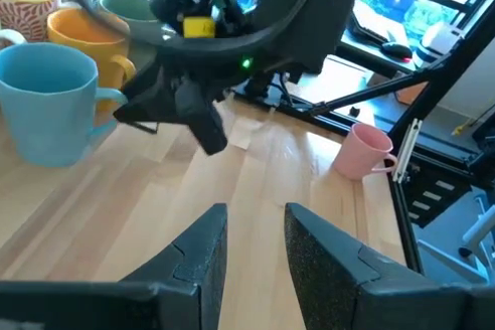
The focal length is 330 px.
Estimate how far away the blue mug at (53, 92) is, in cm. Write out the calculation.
Physical size ≈ 10.0 cm
Edge pixels: (10, 130), (92, 59)
Apparent size = sqrt((92 - 10)^2 + (130 - 59)^2) = 108 px
Depth = focal length * physical size / apparent size = 330 * 10.0 / 108 = 30.6 cm
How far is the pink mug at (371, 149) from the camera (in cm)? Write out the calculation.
Physical size ≈ 11.6 cm
Edge pixels: (356, 180), (381, 131)
Apparent size = sqrt((381 - 356)^2 + (180 - 131)^2) = 55 px
Depth = focal length * physical size / apparent size = 330 * 11.6 / 55 = 69.6 cm
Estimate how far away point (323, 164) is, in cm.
72.1
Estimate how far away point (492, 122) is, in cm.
296.8
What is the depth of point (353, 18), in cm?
127.2
